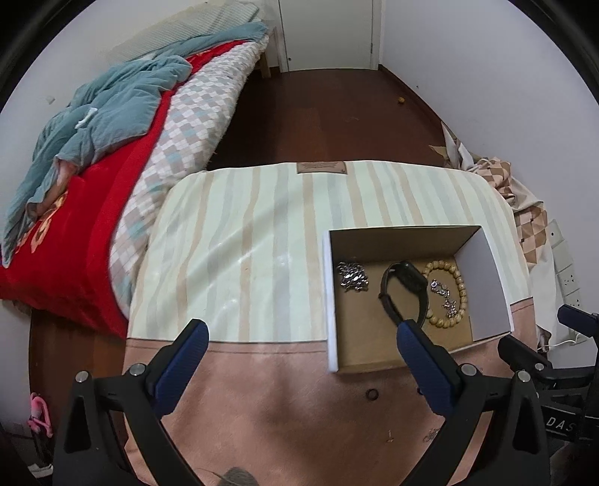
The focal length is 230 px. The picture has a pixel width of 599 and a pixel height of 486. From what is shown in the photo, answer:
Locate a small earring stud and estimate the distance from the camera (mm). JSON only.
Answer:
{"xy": [390, 436], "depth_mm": 169}

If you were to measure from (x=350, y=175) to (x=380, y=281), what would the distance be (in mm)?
166

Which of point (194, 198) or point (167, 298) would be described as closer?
point (167, 298)

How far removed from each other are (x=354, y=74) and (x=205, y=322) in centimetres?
221.9

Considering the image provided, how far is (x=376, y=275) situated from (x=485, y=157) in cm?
97.8

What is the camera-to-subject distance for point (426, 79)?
3.310 ft

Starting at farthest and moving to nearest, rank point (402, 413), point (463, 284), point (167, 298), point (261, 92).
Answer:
point (261, 92), point (167, 298), point (463, 284), point (402, 413)

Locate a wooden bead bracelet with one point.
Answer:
(462, 288)

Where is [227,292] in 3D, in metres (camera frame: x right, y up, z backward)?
(-0.086, -0.046, -0.256)

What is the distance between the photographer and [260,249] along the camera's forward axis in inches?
10.92

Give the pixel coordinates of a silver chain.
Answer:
(445,293)

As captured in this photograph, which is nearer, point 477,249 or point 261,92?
point 477,249

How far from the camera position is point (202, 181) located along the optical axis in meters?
0.343

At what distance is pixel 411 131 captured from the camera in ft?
3.603

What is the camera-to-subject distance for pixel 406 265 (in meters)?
0.219

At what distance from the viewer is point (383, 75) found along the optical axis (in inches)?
60.96

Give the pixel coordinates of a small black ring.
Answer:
(371, 394)

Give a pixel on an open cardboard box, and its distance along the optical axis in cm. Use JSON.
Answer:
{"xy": [490, 277], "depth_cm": 18.0}

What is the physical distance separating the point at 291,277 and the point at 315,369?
10.6cm

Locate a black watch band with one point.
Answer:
(406, 290)

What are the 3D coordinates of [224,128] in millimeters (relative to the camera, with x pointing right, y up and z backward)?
(-201, 330, -515)

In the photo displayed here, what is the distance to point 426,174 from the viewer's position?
318 millimetres

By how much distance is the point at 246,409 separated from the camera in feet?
0.639
